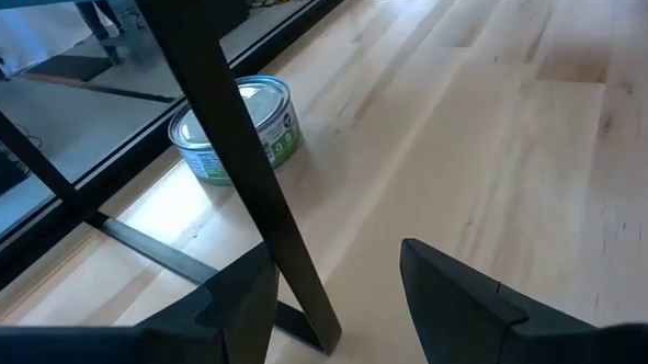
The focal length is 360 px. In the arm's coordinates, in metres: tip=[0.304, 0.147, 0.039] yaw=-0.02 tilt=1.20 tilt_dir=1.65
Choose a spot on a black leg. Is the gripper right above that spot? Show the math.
Black leg: at (247, 170)
Where the gripper would land: (370, 334)
Offset right in the picture ≈ -0.014 m
Offset up in the picture ≈ -0.007 m (as if seen from straight overhead; perspective puts the point's pixel above the landing spot)
Picture right, in the arm's axes = (cos(yaw), sin(yaw)) = (cos(-0.02), sin(-0.02)) = (1.000, -0.020)
Picture up, in the arm's axes = (-sin(yaw), cos(yaw)) = (0.020, 1.000)
Move = offset right × picture right + offset up × picture up = -0.014 × (1.000, -0.020) + (-0.007) × (0.020, 1.000) = (-0.014, -0.007) m
New position = tip + move = (0.304, 0.147) + (-0.014, -0.007) = (0.290, 0.140) m
Length of the move = √((-0.014)² + (-0.007)²) = 0.016 m
Lined up (within 0.02 m)? 0.016 < 0.02, so yes
